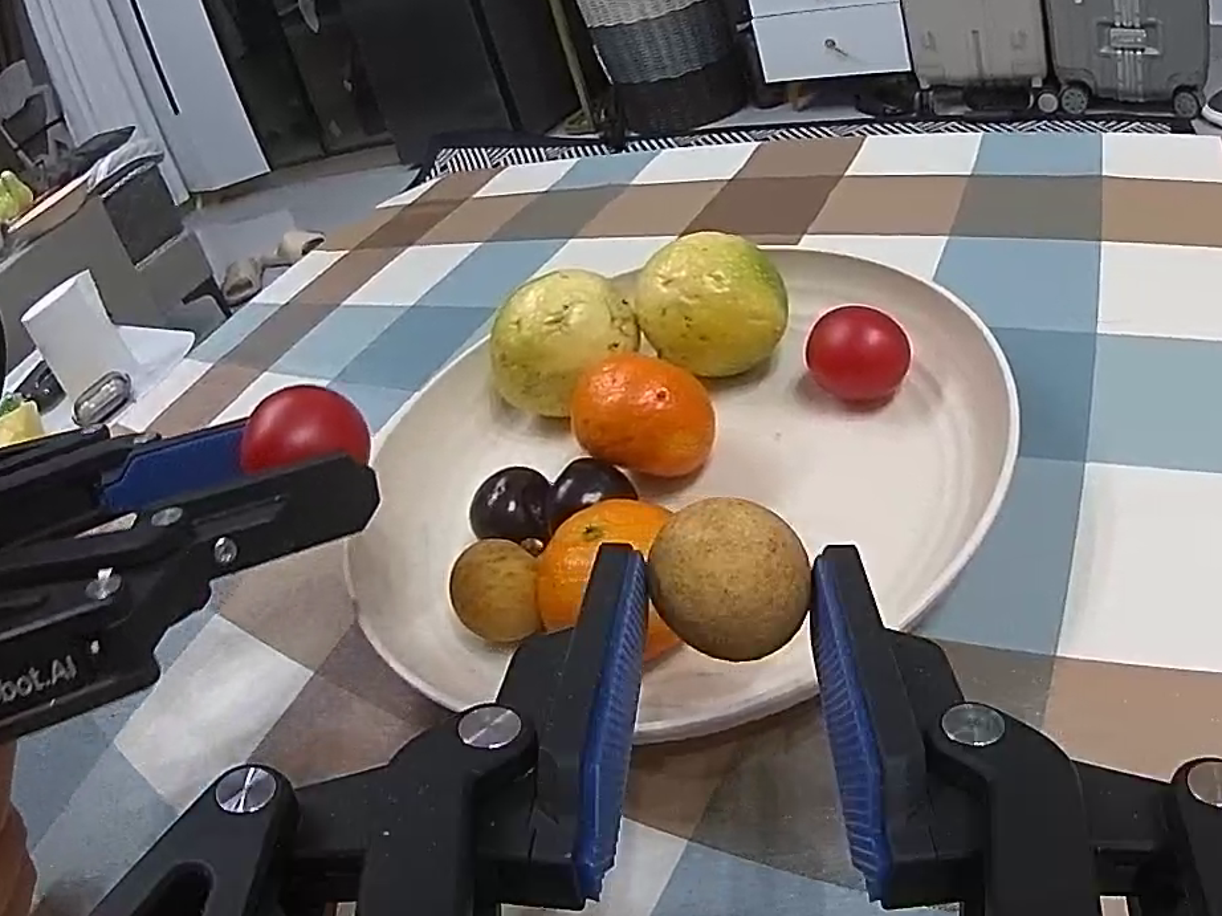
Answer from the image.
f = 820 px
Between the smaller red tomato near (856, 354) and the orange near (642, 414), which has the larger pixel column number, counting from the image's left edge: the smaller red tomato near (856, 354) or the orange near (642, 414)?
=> the smaller red tomato
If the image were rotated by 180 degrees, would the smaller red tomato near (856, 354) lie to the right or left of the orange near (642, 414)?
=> left
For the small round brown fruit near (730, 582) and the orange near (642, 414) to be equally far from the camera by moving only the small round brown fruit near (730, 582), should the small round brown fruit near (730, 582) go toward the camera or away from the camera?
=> away from the camera
